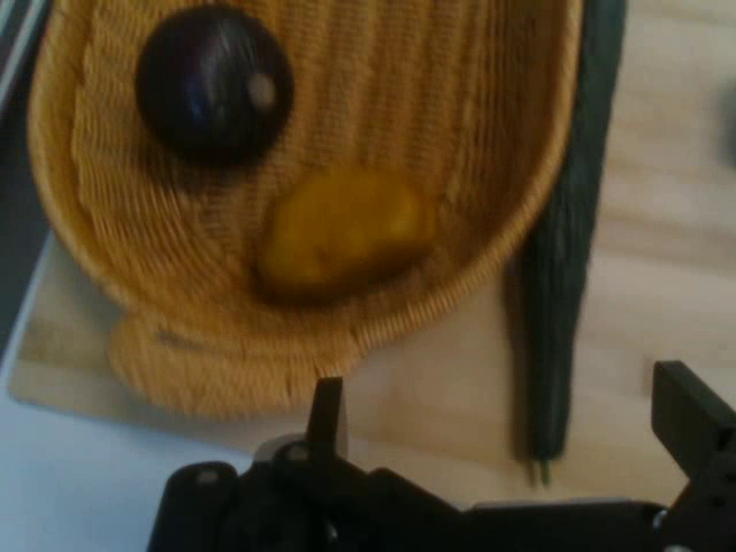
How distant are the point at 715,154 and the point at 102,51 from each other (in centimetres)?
33.5

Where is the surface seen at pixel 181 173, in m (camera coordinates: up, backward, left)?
(0.058, -0.394, 0.106)

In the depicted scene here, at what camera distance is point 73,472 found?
1.205 ft

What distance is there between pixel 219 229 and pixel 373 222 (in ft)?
0.351

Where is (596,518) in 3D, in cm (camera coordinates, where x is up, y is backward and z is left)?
(-3.7, -10.5, -3.4)

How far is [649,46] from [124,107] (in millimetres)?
296

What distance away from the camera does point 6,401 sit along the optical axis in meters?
0.380

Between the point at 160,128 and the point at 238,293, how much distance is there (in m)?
0.092

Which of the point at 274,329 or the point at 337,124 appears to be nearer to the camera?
the point at 274,329

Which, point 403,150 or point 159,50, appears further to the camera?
point 403,150

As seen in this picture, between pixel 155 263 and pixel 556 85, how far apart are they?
22.5 centimetres

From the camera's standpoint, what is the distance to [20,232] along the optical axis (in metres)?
0.402

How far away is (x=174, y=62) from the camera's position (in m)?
0.332

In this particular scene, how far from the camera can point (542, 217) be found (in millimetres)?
346

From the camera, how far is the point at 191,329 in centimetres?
33.0

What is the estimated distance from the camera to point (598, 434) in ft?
1.133

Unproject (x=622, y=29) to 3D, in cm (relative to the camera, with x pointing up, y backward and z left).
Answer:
(13.1, -37.3, -13.5)

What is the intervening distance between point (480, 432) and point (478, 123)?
0.549ft

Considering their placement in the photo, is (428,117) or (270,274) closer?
(270,274)

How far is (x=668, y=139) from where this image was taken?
378mm

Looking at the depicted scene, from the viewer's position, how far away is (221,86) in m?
0.337
